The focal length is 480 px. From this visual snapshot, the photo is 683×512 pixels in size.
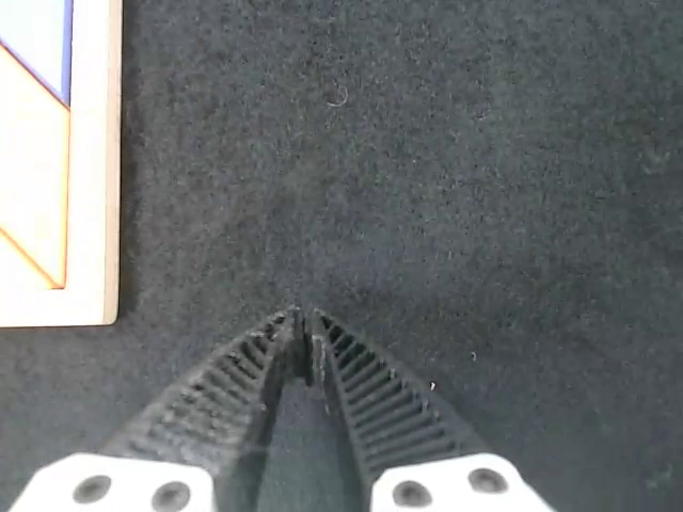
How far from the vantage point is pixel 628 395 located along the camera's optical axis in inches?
5.45

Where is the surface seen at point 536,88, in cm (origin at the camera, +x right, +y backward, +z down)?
(5.9, -14.4, -4.8)

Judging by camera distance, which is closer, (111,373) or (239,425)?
(239,425)

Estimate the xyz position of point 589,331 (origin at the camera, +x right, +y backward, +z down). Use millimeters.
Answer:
(73, -140, 24)

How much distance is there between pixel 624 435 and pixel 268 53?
0.153 m

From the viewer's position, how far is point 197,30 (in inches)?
5.88

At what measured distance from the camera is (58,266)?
0.463 feet

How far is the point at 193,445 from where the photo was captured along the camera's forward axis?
0.269 feet

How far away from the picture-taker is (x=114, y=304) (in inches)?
5.65

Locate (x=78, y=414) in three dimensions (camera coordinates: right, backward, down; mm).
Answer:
(-75, -142, 48)

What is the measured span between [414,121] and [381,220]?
3.1 cm

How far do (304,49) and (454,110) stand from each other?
0.049 metres

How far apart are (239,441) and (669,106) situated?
0.487 ft

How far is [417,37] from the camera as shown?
0.480ft

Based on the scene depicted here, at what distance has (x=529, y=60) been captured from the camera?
5.69 inches

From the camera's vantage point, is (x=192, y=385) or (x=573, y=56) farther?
(x=573, y=56)

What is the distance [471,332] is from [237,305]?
0.069 meters

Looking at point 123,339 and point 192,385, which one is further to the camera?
point 123,339

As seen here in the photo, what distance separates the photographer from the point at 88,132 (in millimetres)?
143

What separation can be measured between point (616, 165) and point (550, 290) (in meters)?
0.041

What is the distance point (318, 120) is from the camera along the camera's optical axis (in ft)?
0.479
